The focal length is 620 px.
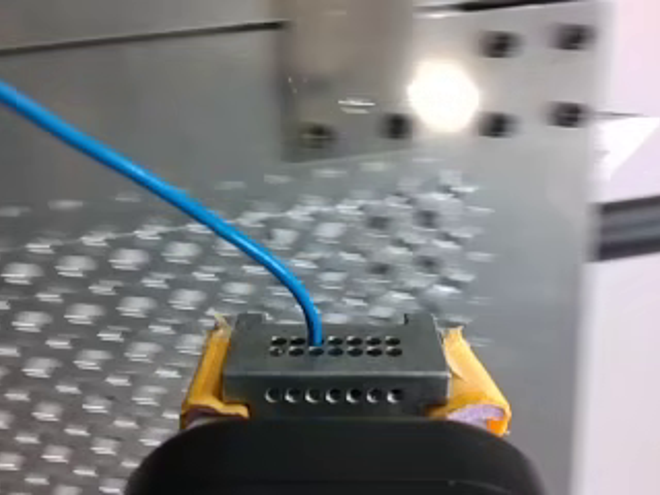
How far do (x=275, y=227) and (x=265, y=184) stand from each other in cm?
1.8

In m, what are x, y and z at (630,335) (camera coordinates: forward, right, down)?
(0.332, 0.159, 0.047)

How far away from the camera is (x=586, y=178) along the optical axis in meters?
0.263

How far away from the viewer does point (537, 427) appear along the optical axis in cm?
29.3

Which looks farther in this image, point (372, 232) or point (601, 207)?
point (601, 207)

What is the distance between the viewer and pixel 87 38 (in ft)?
0.732

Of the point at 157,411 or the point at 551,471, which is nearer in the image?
the point at 157,411

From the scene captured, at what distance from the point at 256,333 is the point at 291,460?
0.047 m

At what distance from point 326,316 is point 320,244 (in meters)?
0.032

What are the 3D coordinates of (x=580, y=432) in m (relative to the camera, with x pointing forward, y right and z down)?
(0.298, 0.120, 0.089)

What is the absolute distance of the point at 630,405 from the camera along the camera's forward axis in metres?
0.348

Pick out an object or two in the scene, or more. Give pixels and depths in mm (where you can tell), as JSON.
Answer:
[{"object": "dark grey connector block", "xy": [335, 372], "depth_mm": 108}, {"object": "blue cable", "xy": [126, 168]}]

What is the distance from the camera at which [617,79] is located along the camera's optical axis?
27.9 centimetres

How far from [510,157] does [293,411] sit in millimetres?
180

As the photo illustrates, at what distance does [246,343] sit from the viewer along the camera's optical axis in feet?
0.384

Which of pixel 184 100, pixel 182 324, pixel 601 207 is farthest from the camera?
pixel 601 207

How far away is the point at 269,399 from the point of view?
10.9cm

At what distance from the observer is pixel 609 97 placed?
280 mm
